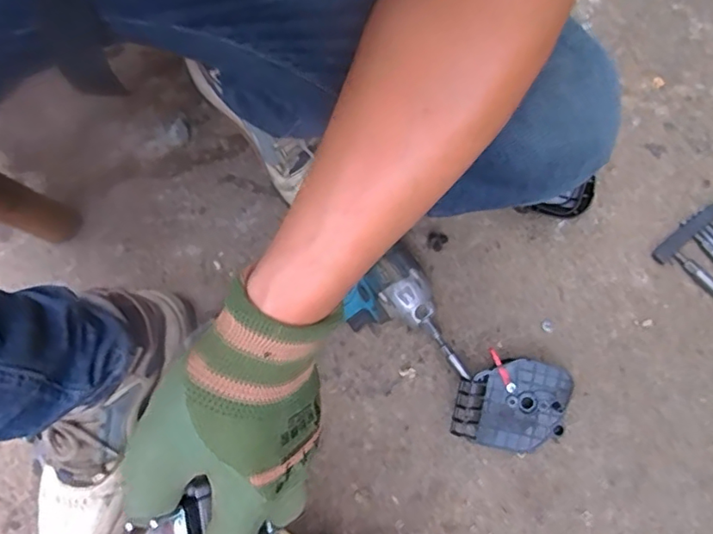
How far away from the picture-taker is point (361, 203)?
256 mm

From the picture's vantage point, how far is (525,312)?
581mm

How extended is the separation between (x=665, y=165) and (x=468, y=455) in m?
0.382

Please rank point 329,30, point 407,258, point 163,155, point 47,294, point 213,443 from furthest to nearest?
point 163,155 > point 407,258 > point 47,294 > point 329,30 > point 213,443

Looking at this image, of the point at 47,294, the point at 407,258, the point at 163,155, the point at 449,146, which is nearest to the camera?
the point at 449,146

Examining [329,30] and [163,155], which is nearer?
[329,30]

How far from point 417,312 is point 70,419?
33.8 centimetres

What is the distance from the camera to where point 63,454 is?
559 millimetres

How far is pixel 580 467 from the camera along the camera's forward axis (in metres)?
0.537

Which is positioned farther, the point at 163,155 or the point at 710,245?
the point at 163,155

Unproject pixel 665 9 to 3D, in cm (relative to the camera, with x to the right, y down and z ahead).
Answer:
(37.2, -31.0, 60.0)

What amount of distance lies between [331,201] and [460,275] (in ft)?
1.225

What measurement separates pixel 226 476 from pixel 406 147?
0.581 feet

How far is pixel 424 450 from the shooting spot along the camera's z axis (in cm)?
58.7

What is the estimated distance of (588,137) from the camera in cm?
28.2

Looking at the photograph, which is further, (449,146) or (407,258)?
(407,258)

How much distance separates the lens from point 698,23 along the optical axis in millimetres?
582

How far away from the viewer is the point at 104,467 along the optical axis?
0.577 metres

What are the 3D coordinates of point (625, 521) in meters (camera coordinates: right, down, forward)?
(0.259, 0.243, 0.513)

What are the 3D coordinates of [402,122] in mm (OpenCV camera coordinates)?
(22, -66, 244)

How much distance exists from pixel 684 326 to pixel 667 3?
0.385 m

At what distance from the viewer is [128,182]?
29.42 inches

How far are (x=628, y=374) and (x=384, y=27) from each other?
1.487 feet
